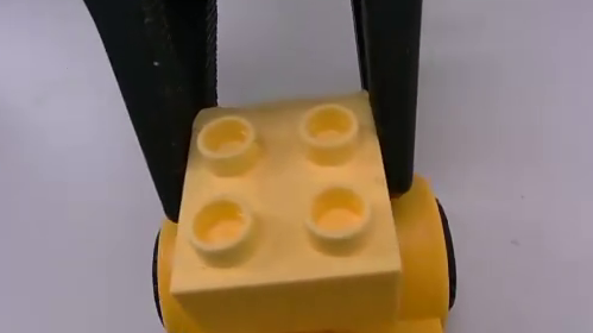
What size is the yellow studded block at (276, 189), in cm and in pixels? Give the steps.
Actual size ≈ 4.0 cm
Edge pixels: (268, 105), (291, 332)
Size in the image = √((291 - 268)² + (332 - 105)²) = 228 px
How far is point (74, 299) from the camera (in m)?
0.123
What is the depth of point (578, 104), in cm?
15.0
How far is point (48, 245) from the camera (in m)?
0.134
